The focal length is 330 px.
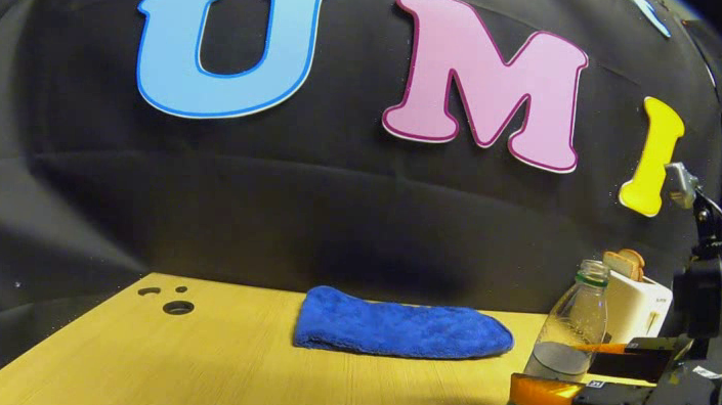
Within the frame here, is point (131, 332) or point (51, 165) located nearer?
point (131, 332)

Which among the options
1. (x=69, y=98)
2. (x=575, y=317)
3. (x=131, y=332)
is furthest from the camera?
(x=69, y=98)

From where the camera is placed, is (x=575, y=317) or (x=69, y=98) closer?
(x=575, y=317)

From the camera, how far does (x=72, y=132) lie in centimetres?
42.5

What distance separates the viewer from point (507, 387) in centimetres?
34.0

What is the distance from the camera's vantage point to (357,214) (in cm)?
51.8

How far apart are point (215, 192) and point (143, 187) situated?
0.14 metres

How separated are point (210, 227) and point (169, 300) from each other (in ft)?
0.56

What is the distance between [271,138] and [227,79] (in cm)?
12.9

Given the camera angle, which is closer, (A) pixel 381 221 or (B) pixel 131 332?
(B) pixel 131 332

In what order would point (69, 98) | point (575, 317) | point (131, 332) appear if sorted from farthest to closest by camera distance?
point (69, 98) > point (131, 332) > point (575, 317)

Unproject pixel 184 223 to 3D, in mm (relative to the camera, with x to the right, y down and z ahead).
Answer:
(-304, 29, 512)

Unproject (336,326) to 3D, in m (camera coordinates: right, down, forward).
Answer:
(-0.032, 0.200, 0.434)

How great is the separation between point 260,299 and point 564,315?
0.49 metres

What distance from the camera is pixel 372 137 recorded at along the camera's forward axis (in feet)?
1.60

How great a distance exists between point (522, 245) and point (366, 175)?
310 mm

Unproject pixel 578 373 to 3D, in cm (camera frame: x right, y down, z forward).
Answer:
(19.0, 14.0, 19.3)

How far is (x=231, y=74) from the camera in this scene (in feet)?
1.44

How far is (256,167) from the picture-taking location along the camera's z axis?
49.0cm

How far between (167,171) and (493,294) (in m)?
0.63

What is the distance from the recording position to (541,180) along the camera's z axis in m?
0.51

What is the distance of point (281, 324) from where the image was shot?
1.502 ft

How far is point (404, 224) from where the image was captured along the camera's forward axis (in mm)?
524
